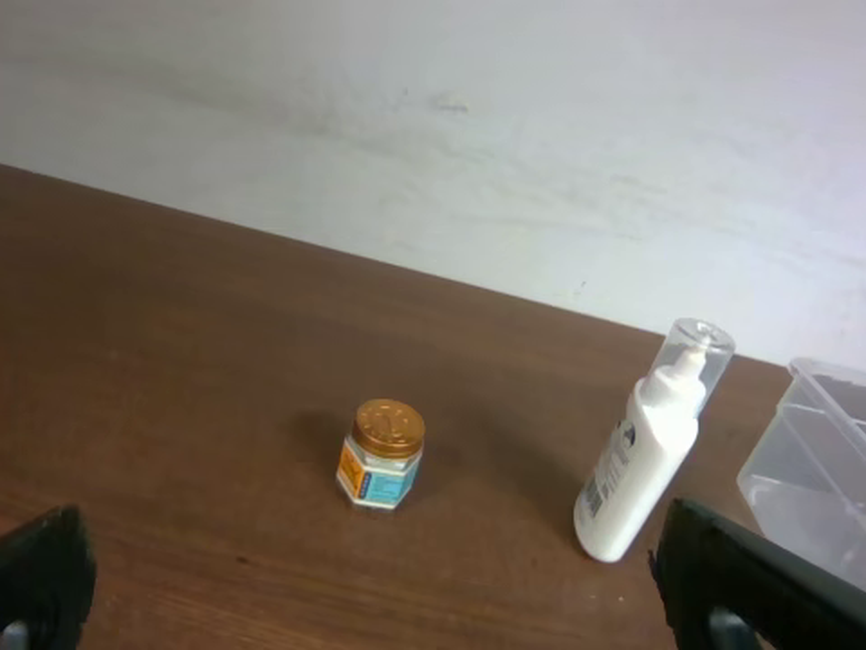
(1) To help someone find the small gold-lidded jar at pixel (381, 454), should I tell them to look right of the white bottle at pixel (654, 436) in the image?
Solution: no
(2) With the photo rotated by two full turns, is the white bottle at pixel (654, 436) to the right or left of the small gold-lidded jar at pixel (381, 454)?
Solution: right
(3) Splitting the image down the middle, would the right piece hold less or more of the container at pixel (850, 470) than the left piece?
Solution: more
